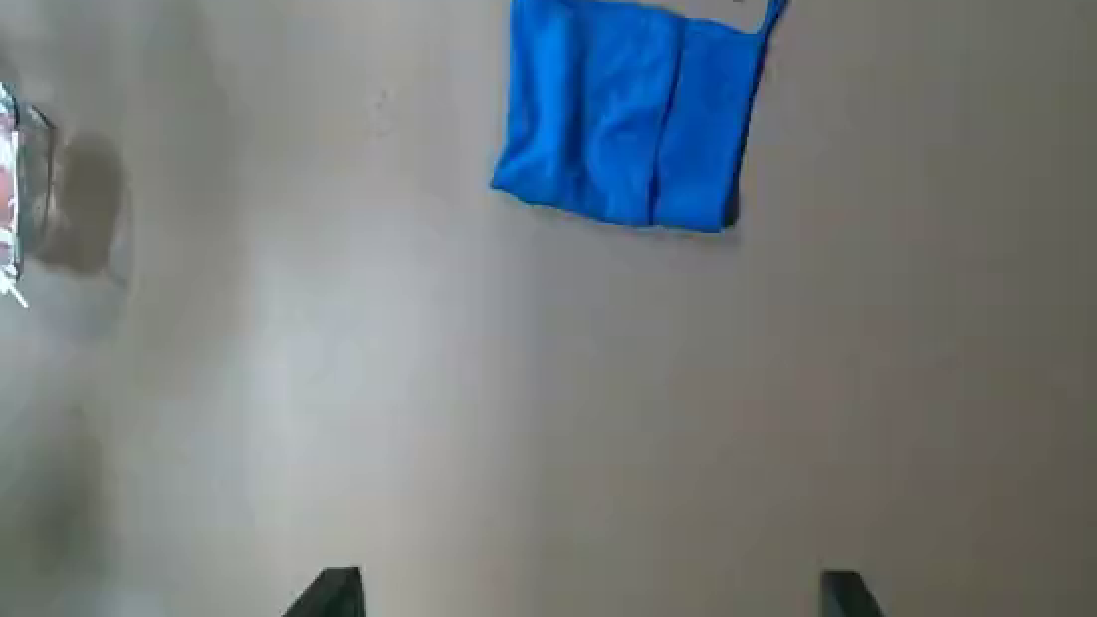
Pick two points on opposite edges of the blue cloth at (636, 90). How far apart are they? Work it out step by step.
Real span ≈ 17.0 cm
Opposite edges: (510, 77), (751, 103)
Span in pixels = √((751 - 510)² + (103 - 77)²) = 242 px
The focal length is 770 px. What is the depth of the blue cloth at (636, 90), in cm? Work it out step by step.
Depth = focal length · real span / span in pixels = 770 · 17.0 / 242 = 54.1 cm
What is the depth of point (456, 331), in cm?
58.5
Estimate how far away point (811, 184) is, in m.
0.556
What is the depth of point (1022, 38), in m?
0.530
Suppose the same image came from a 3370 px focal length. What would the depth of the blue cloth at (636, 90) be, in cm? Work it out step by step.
Depth = focal length · real span / span in pixels = 3370 · 17.0 / 242 = 236.7 cm
